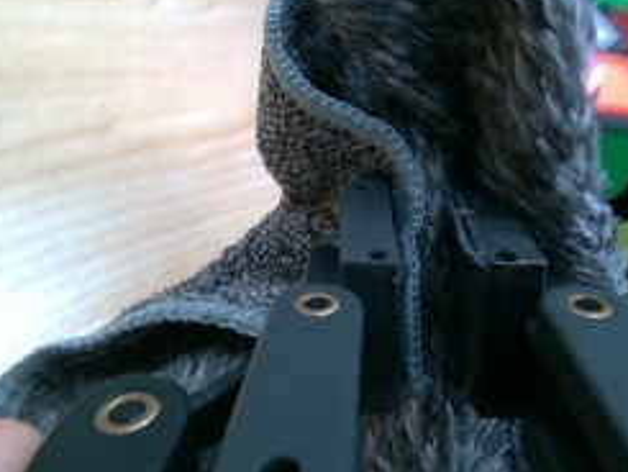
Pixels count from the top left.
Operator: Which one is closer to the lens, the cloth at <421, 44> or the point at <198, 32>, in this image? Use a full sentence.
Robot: The nearer to the camera, of the cloth at <421, 44> and the point at <198, 32>, is the cloth at <421, 44>.
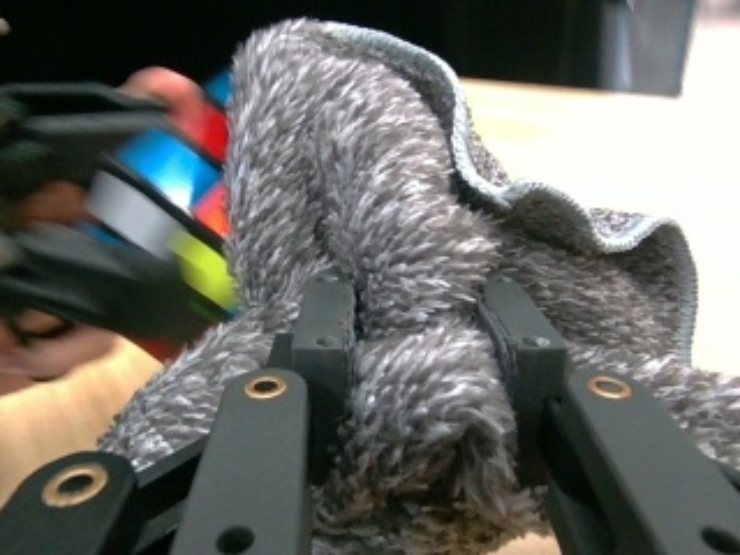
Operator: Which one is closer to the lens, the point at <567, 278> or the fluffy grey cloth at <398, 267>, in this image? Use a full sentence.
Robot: The nearer to the camera, of the point at <567, 278> and the fluffy grey cloth at <398, 267>, is the fluffy grey cloth at <398, 267>.
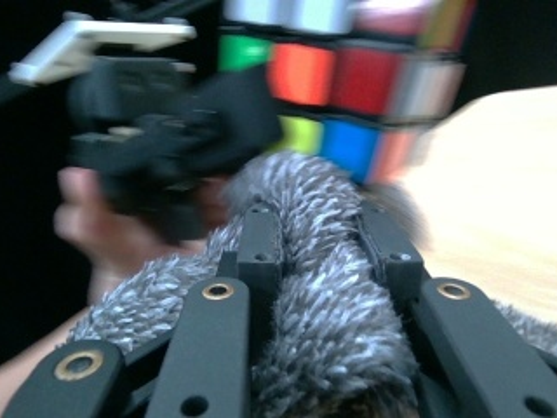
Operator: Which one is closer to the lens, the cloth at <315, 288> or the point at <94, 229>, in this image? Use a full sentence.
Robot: The nearer to the camera, of the cloth at <315, 288> and the point at <94, 229>, is the cloth at <315, 288>.
